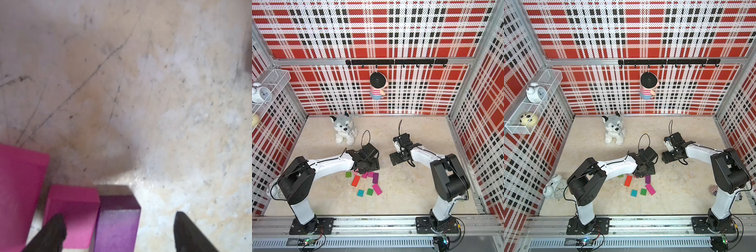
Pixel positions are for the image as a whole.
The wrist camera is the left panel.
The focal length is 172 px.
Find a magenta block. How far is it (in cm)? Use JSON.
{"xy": [3, 205], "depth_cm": 8.7}
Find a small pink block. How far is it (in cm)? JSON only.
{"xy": [74, 211], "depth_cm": 9.9}
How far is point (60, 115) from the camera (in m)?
0.10
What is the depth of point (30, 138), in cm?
9.8
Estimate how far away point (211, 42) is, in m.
0.12
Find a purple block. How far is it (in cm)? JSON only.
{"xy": [114, 238], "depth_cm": 11.1}
